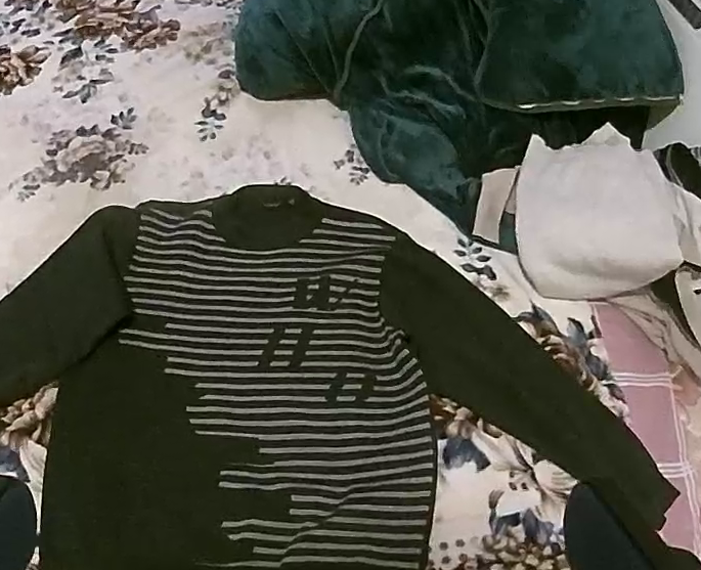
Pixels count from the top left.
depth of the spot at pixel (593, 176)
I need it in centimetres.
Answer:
The depth is 95.3 centimetres.
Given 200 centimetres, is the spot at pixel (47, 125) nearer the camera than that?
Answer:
Yep.
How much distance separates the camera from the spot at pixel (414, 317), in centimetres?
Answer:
Somewhere near 86.0 centimetres.
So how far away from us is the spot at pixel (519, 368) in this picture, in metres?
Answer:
The depth is 0.823 metres.
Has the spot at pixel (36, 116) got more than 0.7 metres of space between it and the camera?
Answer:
Yep.
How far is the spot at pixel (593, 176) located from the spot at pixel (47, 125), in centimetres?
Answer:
roughly 95.3 centimetres
